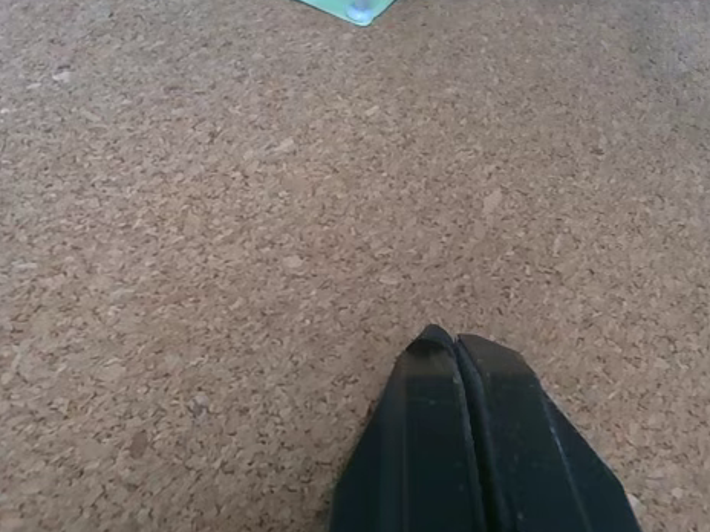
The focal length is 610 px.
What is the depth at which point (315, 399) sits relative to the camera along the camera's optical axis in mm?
98

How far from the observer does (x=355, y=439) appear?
0.094 m

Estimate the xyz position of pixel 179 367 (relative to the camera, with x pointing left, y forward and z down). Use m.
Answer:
(0.029, 0.101, 0.017)

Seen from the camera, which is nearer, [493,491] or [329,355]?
[493,491]

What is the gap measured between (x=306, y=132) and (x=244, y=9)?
60 mm

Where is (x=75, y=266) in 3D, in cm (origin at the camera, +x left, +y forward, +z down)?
(5.2, 11.5, 0.0)

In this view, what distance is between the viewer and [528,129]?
0.148 metres

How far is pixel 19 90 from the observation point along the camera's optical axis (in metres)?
0.150

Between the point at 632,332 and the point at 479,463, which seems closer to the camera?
the point at 479,463

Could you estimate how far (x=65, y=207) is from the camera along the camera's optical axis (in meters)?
0.125

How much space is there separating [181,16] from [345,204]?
8.8cm

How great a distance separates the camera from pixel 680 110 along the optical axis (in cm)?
15.6

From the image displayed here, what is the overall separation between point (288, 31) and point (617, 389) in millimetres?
130

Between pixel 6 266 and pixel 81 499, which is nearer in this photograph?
pixel 81 499

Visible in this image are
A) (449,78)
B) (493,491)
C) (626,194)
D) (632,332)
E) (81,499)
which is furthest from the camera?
(449,78)

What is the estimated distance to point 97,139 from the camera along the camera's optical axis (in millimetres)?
139

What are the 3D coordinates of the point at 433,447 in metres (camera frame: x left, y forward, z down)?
(-0.010, 0.072, 0.022)

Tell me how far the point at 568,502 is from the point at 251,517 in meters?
0.047

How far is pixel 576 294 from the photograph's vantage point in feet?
0.374

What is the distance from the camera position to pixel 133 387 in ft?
0.324

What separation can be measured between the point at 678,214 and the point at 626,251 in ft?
0.064

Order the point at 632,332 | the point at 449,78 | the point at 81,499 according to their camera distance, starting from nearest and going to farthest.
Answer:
the point at 81,499
the point at 632,332
the point at 449,78

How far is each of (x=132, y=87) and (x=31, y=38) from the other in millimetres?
36
